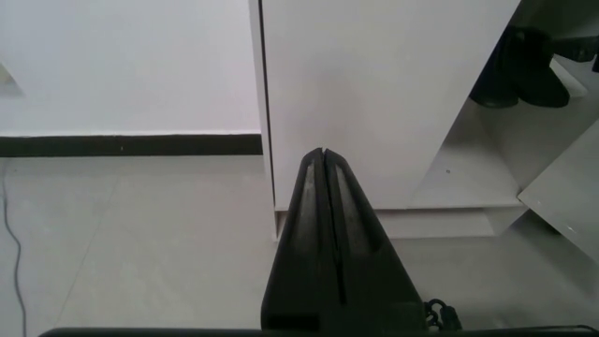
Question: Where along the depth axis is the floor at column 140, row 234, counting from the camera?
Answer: 680 mm

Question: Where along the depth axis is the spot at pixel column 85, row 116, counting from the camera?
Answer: 706 mm

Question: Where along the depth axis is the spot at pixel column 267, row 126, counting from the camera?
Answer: 405 mm

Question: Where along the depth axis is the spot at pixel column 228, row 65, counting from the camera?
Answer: 625 mm

